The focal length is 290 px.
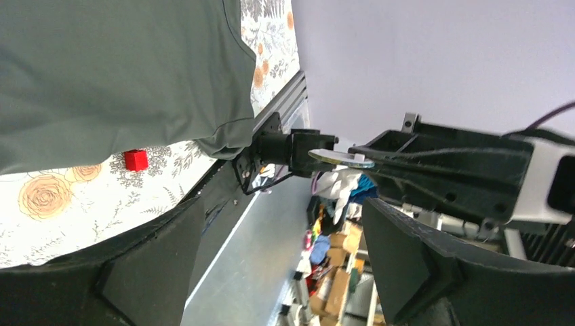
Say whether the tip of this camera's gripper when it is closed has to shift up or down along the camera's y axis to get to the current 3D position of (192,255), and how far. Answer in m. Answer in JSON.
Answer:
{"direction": "down", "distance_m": 0.019}

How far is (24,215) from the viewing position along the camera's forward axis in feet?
0.76

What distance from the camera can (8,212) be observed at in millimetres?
224

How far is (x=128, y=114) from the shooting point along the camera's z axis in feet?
0.98

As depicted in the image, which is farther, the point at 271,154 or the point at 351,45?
the point at 351,45

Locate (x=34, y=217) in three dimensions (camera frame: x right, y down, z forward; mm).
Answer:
(-211, 43, 239)

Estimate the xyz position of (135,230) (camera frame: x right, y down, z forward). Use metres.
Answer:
(-0.050, 0.021, 0.094)

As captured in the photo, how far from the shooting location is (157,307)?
91mm

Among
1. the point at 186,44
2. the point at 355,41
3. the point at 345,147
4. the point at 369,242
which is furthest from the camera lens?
the point at 345,147

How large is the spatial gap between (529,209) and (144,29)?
39.3 centimetres

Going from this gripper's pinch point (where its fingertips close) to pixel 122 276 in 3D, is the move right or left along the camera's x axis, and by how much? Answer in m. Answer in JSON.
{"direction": "left", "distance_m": 0.039}

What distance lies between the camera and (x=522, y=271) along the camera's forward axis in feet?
0.16

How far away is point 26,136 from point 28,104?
2.5 cm

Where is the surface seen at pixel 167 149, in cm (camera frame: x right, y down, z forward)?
(-15.4, -2.2, 36.8)

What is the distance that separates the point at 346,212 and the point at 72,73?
91.8cm

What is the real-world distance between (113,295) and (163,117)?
311 millimetres

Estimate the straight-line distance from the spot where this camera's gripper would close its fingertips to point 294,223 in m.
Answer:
0.70

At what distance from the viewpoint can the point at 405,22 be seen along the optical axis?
652 millimetres

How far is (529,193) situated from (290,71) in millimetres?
595

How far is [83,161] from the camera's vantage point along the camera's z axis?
0.828 ft

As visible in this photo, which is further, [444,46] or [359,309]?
[359,309]

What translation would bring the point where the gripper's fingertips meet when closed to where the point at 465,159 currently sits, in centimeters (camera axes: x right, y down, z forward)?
(12.9, -2.4, 5.9)

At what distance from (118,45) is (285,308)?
2.409 ft

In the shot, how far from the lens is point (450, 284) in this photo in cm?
6.6

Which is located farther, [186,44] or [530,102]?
[530,102]

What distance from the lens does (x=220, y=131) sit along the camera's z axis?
0.44 meters

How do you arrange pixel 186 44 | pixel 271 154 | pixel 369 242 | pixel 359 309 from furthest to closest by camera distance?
pixel 359 309
pixel 271 154
pixel 186 44
pixel 369 242
